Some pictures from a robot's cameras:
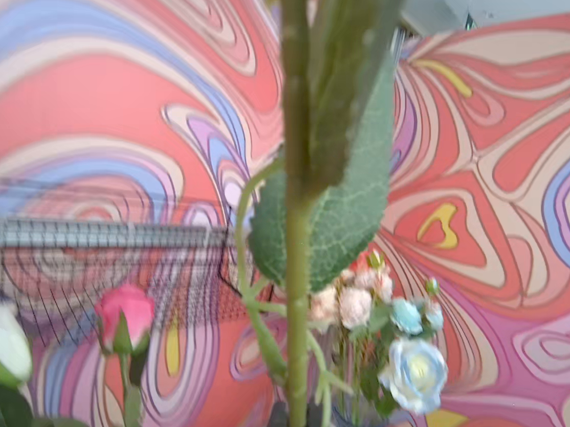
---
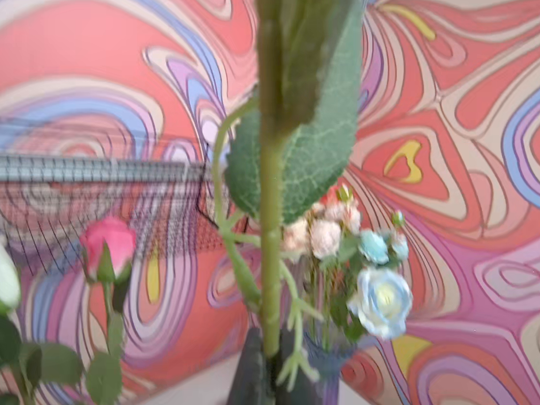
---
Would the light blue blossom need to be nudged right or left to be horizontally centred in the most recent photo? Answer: Left.
